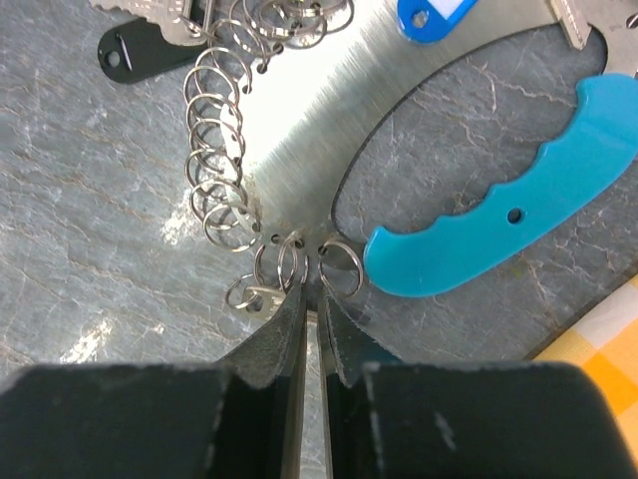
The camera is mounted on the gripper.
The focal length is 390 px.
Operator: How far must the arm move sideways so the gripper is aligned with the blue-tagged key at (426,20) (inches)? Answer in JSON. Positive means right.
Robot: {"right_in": 1.6}
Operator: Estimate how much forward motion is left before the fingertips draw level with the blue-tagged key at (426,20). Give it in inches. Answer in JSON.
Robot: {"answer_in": 2.8}
